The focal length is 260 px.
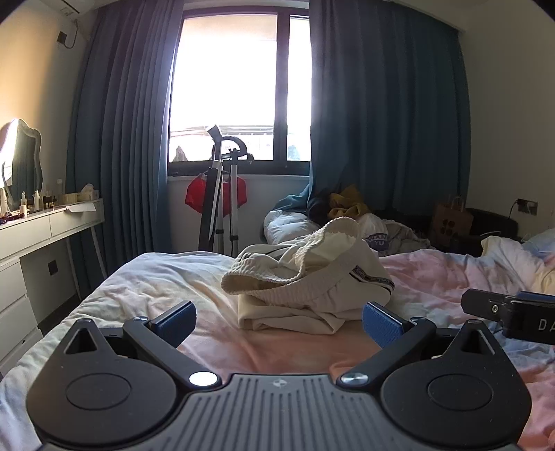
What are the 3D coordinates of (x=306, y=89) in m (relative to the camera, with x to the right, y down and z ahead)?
(0.188, -1.121, 1.677)

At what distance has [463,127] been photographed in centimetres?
162.9

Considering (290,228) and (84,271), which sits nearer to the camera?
(290,228)

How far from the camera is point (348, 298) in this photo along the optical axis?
0.439 m

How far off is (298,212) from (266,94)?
96.5 cm

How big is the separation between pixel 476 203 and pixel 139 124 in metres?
2.623

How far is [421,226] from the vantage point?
1.694 metres

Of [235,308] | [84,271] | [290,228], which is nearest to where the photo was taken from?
[235,308]

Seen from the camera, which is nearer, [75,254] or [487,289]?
[487,289]

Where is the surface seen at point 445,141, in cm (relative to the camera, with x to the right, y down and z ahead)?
(132.2, -80.0, 166.5)

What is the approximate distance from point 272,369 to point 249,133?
5.699 ft

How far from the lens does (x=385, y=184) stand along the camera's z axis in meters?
1.709

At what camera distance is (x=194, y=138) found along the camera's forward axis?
1.706 metres

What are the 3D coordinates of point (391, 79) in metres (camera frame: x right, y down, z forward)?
(0.812, -1.181, 1.498)

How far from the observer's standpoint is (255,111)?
5.653 ft

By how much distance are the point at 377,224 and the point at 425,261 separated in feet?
1.913

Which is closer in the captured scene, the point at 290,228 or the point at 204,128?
the point at 290,228

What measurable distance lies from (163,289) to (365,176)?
153.8 centimetres

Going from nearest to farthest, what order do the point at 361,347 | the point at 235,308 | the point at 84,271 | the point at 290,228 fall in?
the point at 361,347
the point at 235,308
the point at 290,228
the point at 84,271

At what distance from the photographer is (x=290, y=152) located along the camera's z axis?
5.920 ft

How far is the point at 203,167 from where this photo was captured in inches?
65.20

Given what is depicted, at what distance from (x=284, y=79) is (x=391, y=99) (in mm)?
795

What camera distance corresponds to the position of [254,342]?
38.9 centimetres
